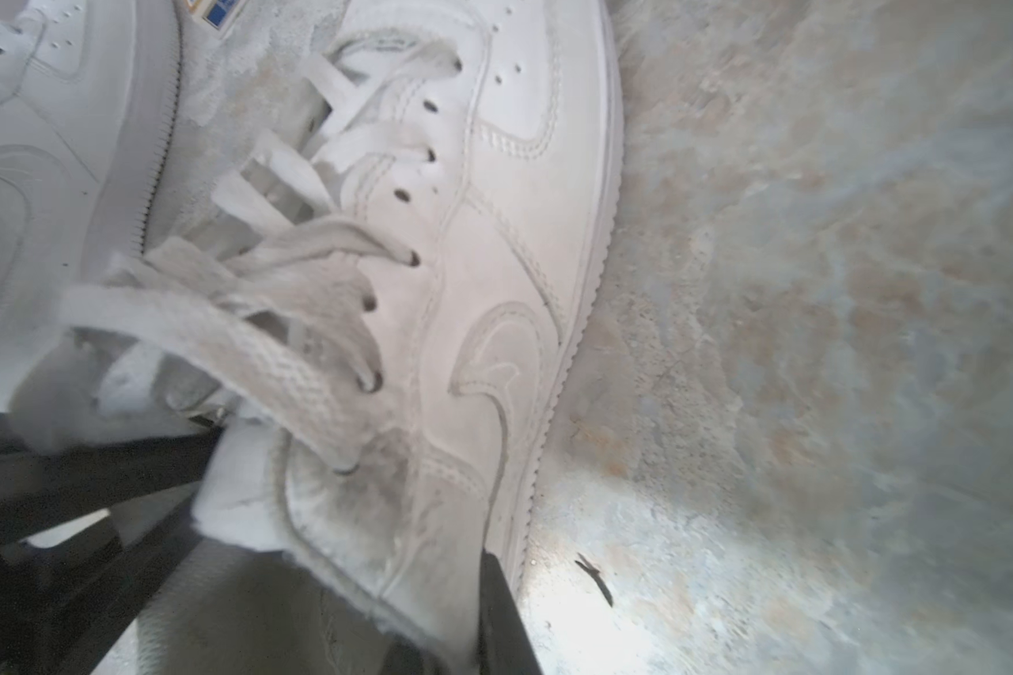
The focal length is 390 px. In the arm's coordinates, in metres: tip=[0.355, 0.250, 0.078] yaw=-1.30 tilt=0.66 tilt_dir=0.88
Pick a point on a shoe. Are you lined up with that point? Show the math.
Shoe: pixel (50, 121)
Going straight down, the gripper lands at: (525, 501)
Error right in the image ~ -0.255 m
Error up in the image ~ 0.177 m
Image right, in the arm's axes = (cos(yaw), sin(yaw)) = (cos(-1.30), sin(-1.30)) = (0.267, -0.964)
Image up, in the arm's axes = (-sin(yaw), cos(yaw)) = (0.964, 0.267)
Move = error right * image right + error up * image up = -0.255 * (0.267, -0.964) + 0.177 * (0.964, 0.267) = (0.103, 0.293) m
Target = tip + move = (0.355, 0.250) + (0.103, 0.293) = (0.458, 0.543) m
Distance to move = sqrt(0.103**2 + 0.293**2) = 0.311 m
Lined up (within 0.02 m)? 0.311 >= 0.02, so no
